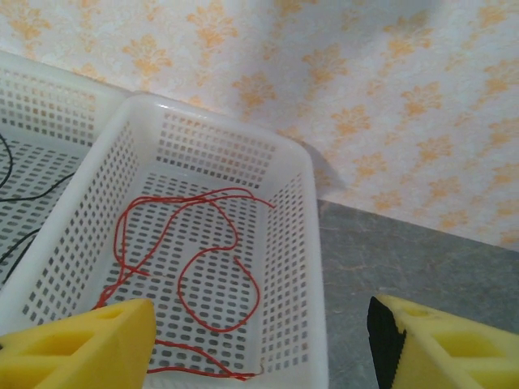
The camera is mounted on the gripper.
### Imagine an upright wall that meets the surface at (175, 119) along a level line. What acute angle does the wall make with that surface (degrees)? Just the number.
13

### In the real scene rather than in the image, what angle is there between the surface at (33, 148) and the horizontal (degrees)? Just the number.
1

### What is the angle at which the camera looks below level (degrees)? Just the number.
46

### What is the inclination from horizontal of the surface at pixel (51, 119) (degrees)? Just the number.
75

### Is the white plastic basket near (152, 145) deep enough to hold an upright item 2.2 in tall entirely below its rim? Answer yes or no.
Yes.

